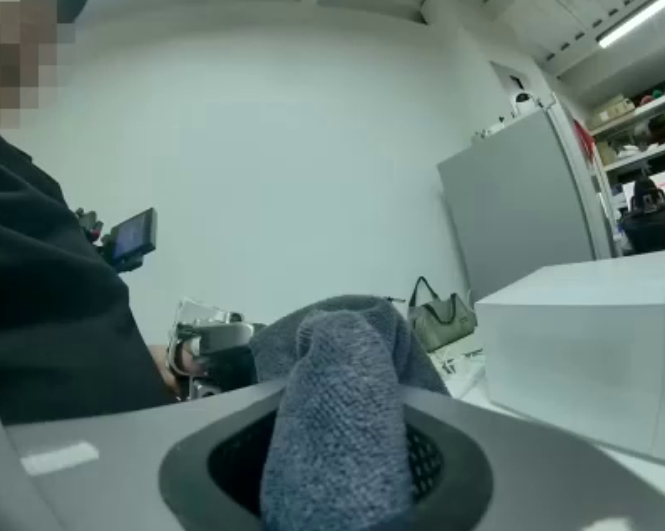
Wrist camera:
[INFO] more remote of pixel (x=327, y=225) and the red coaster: No red coaster in this image
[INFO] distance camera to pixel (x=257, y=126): 92.5 cm
